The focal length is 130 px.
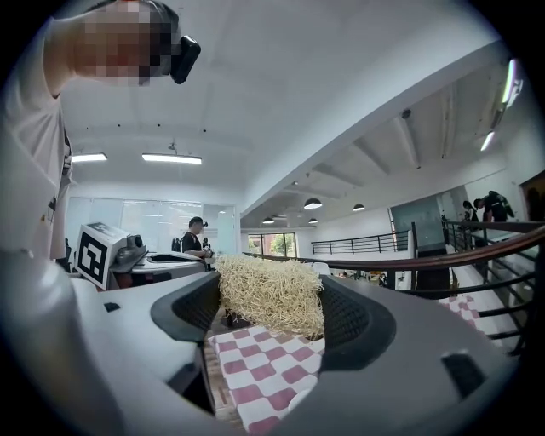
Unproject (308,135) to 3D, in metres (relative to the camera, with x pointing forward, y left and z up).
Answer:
(1.435, -0.482, 0.994)

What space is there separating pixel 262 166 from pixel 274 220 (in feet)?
13.07

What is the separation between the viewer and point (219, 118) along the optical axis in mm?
2288

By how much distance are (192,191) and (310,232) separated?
721.6 cm

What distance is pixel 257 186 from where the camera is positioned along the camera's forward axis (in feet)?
9.32

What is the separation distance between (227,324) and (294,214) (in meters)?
5.70

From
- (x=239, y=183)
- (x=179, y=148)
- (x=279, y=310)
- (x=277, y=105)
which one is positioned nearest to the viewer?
(x=279, y=310)

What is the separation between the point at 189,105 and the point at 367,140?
15.317ft

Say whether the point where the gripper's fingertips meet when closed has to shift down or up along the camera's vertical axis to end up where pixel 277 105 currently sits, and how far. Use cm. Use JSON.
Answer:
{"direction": "up", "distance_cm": 220.0}

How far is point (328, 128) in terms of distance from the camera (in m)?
1.17

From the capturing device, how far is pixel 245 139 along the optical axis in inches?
115.36

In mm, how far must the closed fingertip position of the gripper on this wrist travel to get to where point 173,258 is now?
175

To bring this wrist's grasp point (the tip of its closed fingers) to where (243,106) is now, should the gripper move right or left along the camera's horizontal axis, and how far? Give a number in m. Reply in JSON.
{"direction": "left", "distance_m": 0.517}

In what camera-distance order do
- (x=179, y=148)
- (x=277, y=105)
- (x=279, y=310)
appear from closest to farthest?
(x=279, y=310) < (x=277, y=105) < (x=179, y=148)

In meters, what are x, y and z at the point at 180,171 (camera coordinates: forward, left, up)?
(3.119, 2.520, 1.227)

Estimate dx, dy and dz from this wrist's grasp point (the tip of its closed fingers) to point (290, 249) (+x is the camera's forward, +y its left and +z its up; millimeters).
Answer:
(7560, -1260, -2083)

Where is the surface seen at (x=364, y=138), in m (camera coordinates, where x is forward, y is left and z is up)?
(2.953, -2.776, 2.251)

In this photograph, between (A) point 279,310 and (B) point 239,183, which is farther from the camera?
(B) point 239,183

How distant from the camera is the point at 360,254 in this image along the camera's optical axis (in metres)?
5.91

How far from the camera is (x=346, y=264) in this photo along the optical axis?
3.402ft

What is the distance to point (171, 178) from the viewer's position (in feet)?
10.00

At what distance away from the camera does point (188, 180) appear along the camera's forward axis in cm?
327.5

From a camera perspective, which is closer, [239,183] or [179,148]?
[179,148]

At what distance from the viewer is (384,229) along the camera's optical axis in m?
4.89

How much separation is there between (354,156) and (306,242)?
5788mm

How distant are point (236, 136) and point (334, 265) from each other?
3283 millimetres

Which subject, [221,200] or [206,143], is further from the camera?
[221,200]
